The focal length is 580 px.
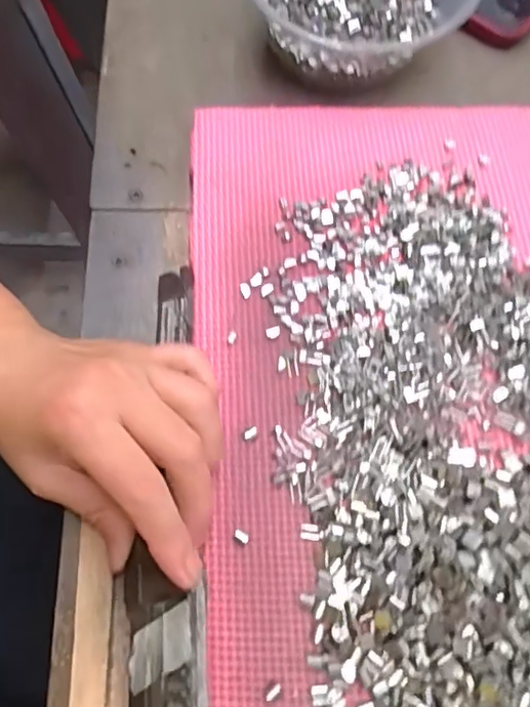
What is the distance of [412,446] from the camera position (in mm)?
290

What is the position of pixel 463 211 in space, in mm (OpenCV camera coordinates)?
(105, -81, 337)

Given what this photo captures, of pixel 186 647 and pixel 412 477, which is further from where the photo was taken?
pixel 412 477

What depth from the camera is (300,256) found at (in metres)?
0.319

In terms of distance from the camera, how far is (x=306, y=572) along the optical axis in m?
0.275

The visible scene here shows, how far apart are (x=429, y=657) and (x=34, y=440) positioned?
0.183 m

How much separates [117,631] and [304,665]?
83mm

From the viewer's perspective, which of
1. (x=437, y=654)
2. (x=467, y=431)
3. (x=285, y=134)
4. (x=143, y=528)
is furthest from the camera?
(x=285, y=134)

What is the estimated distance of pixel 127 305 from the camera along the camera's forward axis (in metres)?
0.329

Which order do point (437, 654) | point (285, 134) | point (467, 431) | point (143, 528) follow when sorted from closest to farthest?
point (143, 528) → point (437, 654) → point (467, 431) → point (285, 134)

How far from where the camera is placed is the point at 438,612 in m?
0.266

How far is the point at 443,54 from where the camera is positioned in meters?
0.391

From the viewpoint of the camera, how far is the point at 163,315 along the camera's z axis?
30.4 centimetres

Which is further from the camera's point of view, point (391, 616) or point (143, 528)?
point (391, 616)

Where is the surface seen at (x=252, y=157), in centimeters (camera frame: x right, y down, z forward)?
(-1.0, -11.7, 33.6)

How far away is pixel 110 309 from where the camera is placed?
0.328m

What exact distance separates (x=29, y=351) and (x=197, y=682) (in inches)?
6.10

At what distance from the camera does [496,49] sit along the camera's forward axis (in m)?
0.403

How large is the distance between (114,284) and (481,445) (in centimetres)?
20.6

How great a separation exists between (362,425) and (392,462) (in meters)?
0.021

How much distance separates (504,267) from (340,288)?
0.286ft

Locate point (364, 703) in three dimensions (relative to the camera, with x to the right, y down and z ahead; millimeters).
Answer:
(36, 140, 263)

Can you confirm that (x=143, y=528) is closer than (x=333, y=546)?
Yes
